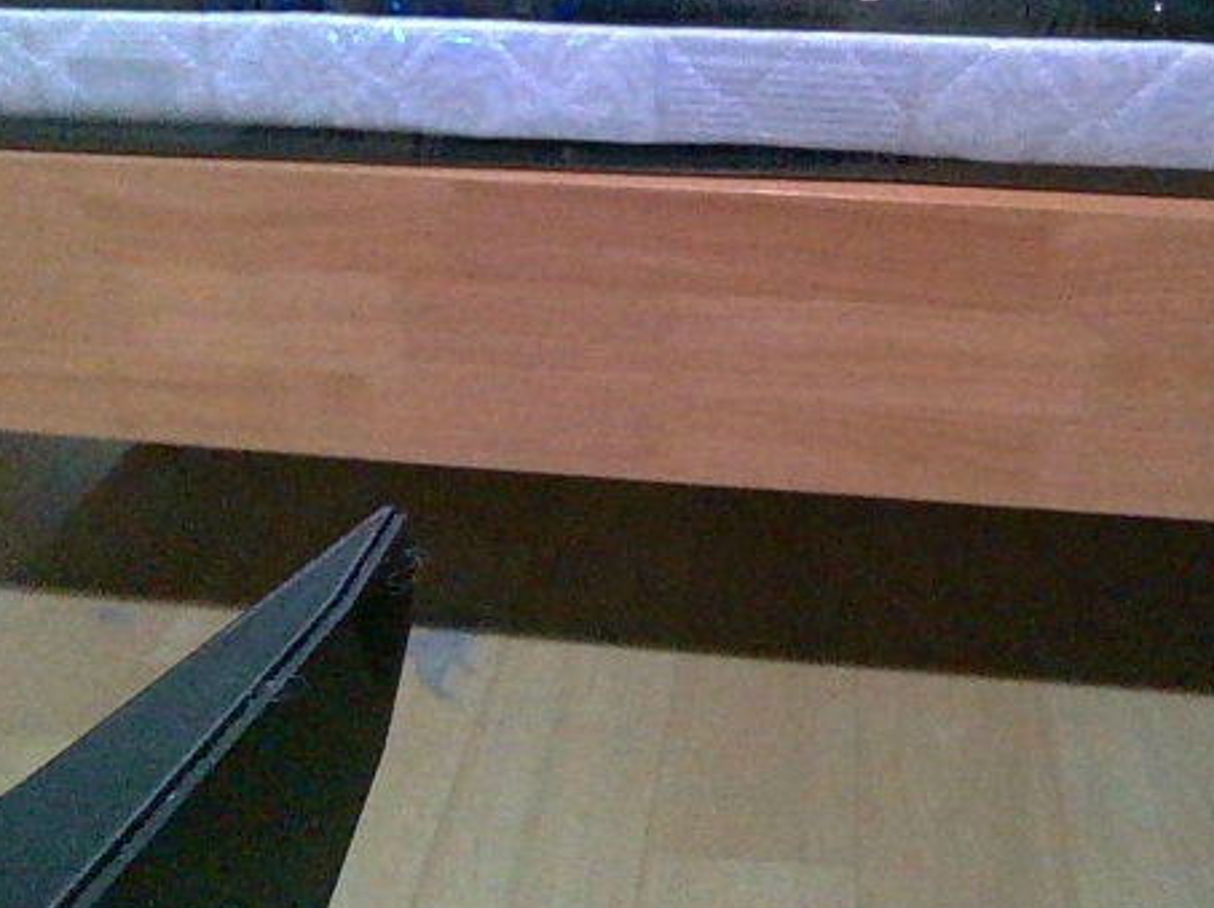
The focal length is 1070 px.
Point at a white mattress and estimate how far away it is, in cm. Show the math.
Location: (1175, 105)
Opposite edges: (753, 144), (758, 34)
Size in the image = √((758 − 753)² + (144 − 34)²) = 110 px
Physical size ≈ 4.5 cm
Depth = focal length × physical size ÷ size in the image = 1070 × 4.5 ÷ 110 = 43.8 cm
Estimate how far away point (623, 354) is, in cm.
47.7
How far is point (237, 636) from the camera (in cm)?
8.0
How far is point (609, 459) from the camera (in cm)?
50.5
